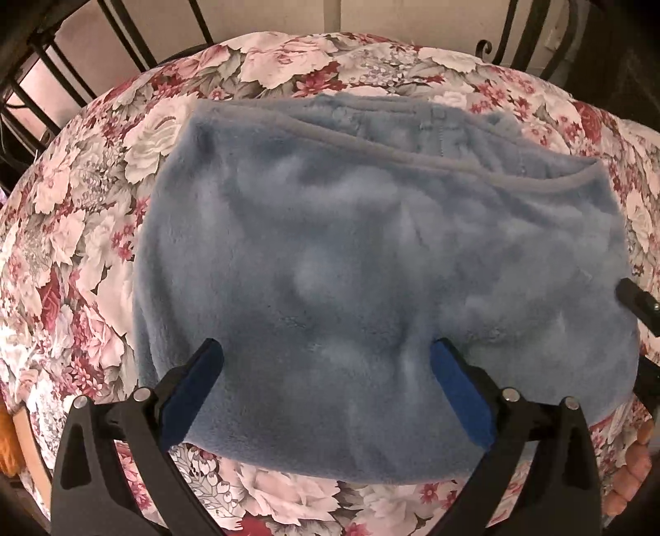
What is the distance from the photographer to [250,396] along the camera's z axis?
0.362ft

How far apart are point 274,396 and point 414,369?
0.069 meters

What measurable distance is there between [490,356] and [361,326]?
0.071m

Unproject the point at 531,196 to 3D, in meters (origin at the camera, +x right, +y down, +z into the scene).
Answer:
(0.128, -0.048, 0.116)

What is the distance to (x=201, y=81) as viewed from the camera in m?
0.169

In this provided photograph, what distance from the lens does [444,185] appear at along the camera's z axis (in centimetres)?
11.6

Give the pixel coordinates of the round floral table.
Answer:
(83, 230)

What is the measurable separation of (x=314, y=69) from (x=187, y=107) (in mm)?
119

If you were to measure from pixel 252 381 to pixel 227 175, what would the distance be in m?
0.107

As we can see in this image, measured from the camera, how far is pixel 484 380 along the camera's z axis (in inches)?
2.86

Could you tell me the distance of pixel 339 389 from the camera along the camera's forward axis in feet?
0.363

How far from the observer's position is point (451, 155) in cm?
12.6

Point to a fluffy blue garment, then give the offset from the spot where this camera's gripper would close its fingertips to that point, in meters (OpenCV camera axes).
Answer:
[371,264], offset (0.020, -0.038, -0.018)

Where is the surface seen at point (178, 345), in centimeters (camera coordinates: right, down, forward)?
(-8.0, 3.9, 11.5)

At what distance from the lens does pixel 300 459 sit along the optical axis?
0.347 ft

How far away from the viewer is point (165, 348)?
0.370 feet
